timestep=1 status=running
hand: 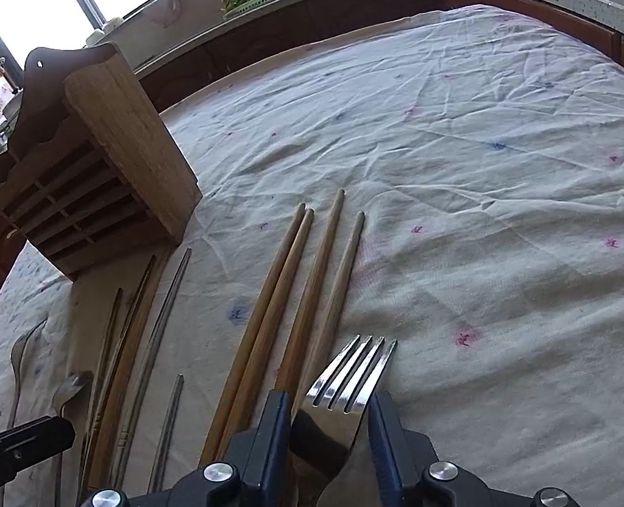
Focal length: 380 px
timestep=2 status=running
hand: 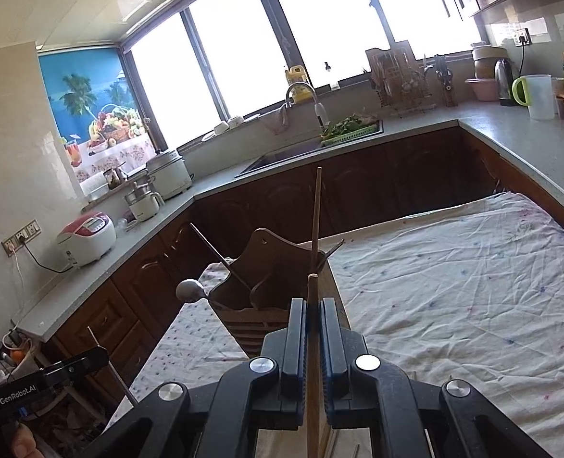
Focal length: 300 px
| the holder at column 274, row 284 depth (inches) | 13.9 |
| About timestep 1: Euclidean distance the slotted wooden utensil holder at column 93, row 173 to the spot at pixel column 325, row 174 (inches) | 5.8 |
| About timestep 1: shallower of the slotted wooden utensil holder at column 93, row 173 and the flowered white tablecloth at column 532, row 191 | flowered white tablecloth |
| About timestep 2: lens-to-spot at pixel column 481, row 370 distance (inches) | 9.6 |
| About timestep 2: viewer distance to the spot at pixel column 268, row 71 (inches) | 74.4 |
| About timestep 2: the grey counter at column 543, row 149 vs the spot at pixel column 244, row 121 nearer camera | grey counter at column 543, row 149 |
